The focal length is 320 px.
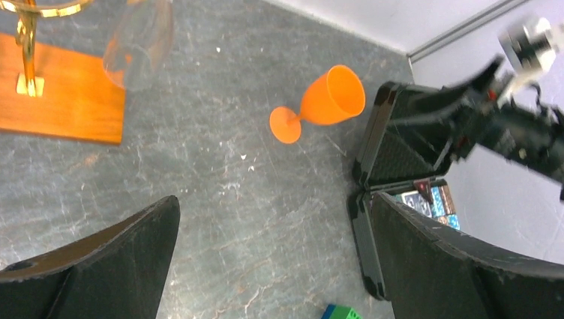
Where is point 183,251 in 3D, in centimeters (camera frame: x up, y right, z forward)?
(-13.3, -14.1, 46.3)

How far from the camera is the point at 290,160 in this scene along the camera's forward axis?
61.7cm

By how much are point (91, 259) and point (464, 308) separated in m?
0.09

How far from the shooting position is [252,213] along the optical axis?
54.2 cm

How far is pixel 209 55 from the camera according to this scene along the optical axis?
0.57 metres

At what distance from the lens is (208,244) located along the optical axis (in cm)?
48.7

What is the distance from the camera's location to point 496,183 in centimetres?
81.1

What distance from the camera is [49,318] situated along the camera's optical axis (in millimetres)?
63

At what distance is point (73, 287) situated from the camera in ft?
0.23

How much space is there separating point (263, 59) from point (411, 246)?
590 mm

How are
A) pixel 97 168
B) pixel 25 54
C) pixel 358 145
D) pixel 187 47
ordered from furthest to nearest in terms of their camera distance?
1. pixel 358 145
2. pixel 187 47
3. pixel 97 168
4. pixel 25 54

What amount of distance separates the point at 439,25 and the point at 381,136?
0.50 m

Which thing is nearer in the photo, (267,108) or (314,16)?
(267,108)

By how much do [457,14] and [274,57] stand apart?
0.54 m

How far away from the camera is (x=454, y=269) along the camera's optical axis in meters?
0.08

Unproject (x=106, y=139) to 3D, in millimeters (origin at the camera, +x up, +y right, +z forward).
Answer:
(26, -231, 425)

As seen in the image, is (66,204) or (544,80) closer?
(66,204)

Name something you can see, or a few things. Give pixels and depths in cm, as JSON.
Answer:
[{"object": "rack", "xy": [30, 91], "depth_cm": 38.8}]
